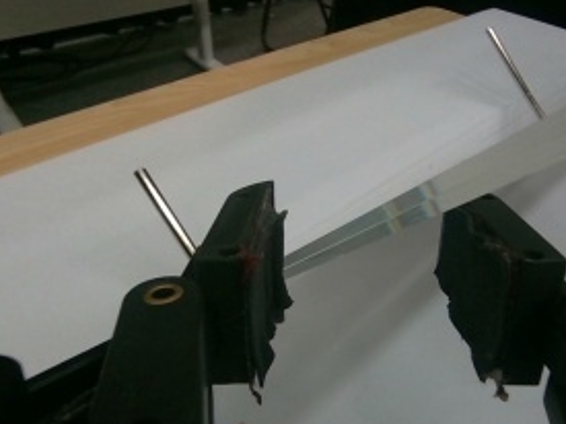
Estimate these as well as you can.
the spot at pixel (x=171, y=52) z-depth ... 1.997 m
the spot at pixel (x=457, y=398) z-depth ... 0.177 m
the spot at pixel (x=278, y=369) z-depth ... 0.188 m
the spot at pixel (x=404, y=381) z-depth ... 0.183 m
